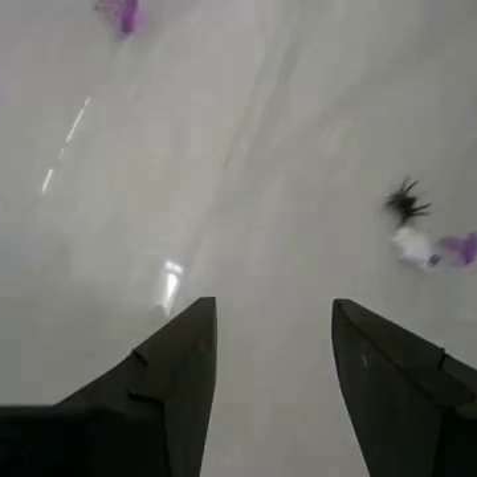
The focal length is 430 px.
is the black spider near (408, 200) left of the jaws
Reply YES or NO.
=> NO
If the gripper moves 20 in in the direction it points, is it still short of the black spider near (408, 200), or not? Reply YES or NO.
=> NO
